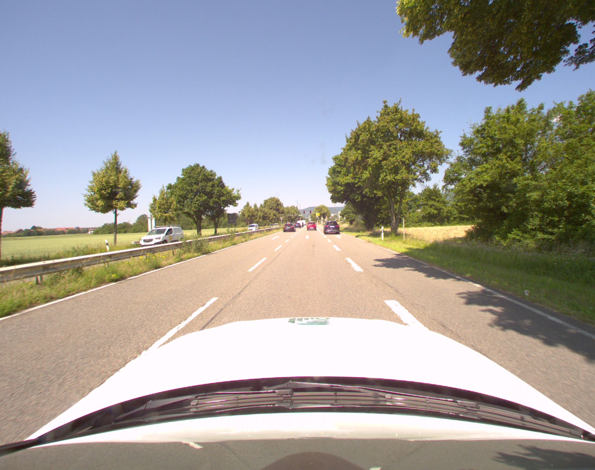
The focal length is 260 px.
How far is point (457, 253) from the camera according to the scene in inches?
429

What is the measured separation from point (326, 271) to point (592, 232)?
1395 centimetres

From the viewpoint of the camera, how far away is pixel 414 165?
57.3 feet

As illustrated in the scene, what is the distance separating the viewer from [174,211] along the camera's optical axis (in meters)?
38.8

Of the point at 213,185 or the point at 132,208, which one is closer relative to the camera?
the point at 132,208

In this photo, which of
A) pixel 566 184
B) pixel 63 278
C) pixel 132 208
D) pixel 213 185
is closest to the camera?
pixel 63 278

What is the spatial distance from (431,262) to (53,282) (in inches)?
434

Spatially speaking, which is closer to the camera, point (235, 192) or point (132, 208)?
point (132, 208)

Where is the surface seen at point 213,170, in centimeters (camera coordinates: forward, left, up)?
(5023, 1646, 1250)

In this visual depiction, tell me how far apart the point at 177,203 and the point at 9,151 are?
28.9 m

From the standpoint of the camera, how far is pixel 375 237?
2081 cm

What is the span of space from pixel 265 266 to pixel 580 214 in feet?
52.0

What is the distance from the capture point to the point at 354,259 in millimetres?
10194

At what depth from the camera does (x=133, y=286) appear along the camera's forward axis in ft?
22.1

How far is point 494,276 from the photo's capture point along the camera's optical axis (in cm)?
645

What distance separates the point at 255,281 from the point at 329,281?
6.40ft

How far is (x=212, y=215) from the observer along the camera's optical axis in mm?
52000

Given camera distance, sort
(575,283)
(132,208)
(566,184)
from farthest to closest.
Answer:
(132,208) → (566,184) → (575,283)

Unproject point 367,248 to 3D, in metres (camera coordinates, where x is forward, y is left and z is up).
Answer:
(14.59, -3.99, -0.72)

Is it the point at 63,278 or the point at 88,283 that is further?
the point at 88,283

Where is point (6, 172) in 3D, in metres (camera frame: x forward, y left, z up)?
(17.36, 19.18, 4.07)

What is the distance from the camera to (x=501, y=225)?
17567mm

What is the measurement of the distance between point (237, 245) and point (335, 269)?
11138mm
